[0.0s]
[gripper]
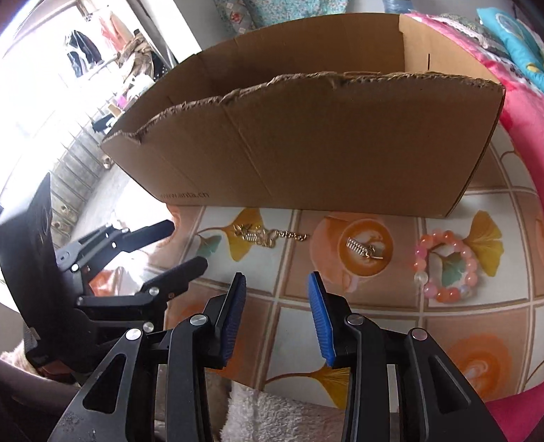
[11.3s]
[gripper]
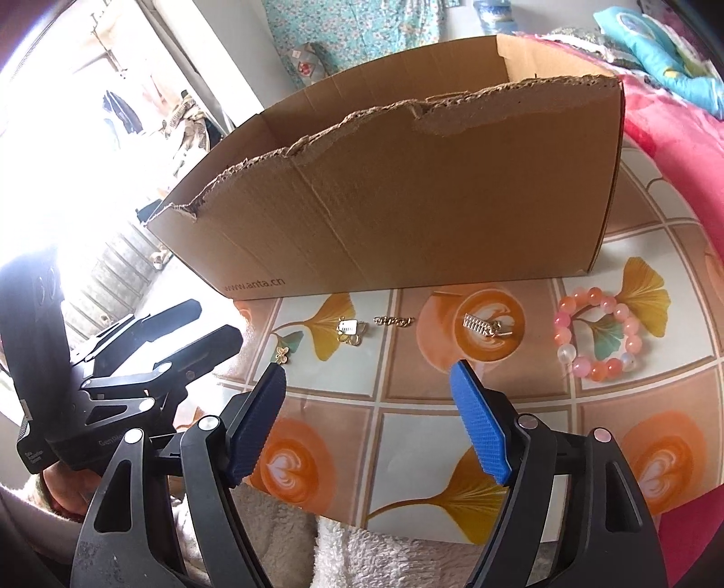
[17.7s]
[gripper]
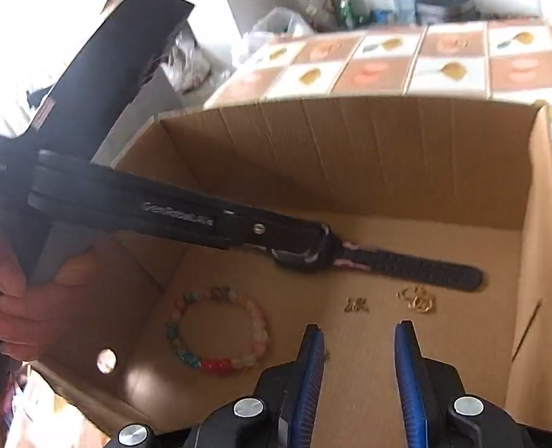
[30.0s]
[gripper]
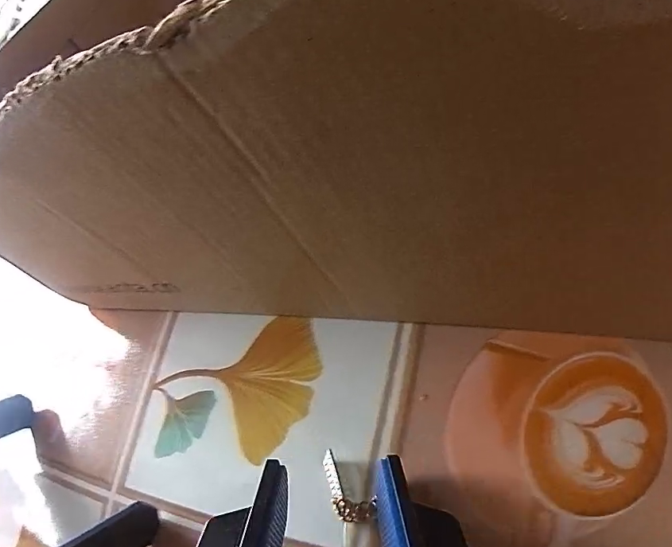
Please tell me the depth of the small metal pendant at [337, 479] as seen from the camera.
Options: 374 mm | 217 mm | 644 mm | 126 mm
126 mm
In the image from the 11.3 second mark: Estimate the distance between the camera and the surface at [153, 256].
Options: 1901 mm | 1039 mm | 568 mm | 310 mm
1901 mm
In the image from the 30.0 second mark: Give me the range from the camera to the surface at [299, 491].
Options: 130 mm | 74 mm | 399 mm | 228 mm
130 mm
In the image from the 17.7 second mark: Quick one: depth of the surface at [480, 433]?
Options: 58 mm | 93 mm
58 mm
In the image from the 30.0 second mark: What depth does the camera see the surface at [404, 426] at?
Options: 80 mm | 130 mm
130 mm
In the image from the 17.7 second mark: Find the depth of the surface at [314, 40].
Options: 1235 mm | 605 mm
605 mm
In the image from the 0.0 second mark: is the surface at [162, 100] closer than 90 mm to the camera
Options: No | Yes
No
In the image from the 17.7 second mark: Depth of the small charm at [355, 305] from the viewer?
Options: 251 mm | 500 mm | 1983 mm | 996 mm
251 mm
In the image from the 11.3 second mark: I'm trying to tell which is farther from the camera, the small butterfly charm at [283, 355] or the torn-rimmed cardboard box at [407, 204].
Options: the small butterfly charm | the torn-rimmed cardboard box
the small butterfly charm
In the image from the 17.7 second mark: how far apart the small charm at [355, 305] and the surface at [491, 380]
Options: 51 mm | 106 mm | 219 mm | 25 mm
106 mm
